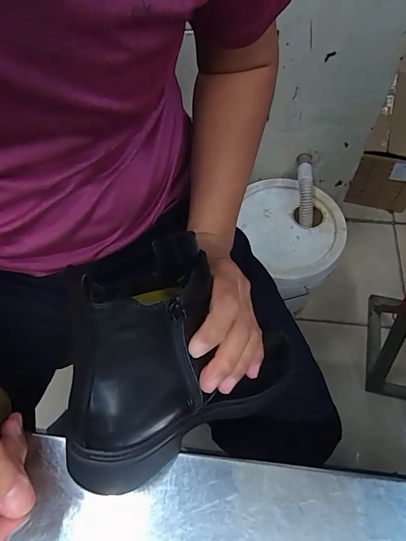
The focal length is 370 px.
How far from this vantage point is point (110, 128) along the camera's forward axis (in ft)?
0.976

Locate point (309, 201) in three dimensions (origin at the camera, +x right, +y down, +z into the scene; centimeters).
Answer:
(25.2, -16.4, 86.8)

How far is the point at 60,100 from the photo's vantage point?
24.9 cm

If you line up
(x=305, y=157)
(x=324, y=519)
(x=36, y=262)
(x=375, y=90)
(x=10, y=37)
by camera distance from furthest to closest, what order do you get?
(x=305, y=157) → (x=375, y=90) → (x=36, y=262) → (x=324, y=519) → (x=10, y=37)

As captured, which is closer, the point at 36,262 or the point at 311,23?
the point at 36,262

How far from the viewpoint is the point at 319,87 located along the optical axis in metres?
0.769

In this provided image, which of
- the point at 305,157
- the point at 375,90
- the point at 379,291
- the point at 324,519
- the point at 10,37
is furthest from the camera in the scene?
the point at 379,291

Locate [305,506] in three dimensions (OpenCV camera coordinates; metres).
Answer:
(0.078, 0.180, 0.280)

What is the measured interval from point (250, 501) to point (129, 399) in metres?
0.123

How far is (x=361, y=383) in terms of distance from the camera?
1.044 meters

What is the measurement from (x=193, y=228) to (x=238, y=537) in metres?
0.274

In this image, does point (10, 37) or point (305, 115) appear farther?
point (305, 115)

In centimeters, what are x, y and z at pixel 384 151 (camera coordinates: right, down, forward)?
(58.8, -38.8, 119.5)

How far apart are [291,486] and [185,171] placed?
13.47 inches

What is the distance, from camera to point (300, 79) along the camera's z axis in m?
0.758

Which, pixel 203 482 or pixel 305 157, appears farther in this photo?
pixel 305 157

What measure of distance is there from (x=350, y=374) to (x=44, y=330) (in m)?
0.892

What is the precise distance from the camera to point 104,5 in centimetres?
20.5

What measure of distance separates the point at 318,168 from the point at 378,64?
0.272m

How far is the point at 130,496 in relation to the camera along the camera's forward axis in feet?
0.940

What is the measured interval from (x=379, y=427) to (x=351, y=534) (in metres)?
0.817

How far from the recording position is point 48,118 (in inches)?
10.40

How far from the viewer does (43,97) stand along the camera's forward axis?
0.242 meters
